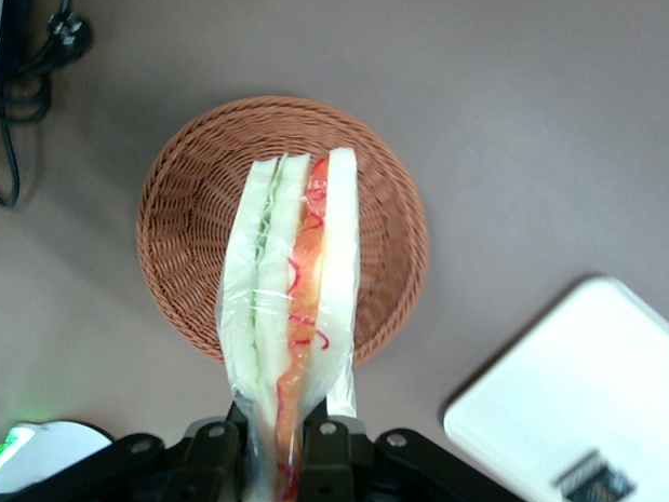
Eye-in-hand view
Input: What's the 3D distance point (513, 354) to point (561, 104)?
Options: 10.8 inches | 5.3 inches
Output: 10.8 inches
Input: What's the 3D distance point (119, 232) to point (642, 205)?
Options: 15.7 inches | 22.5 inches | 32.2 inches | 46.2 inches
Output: 22.5 inches
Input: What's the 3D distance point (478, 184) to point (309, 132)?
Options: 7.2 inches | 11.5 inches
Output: 7.2 inches
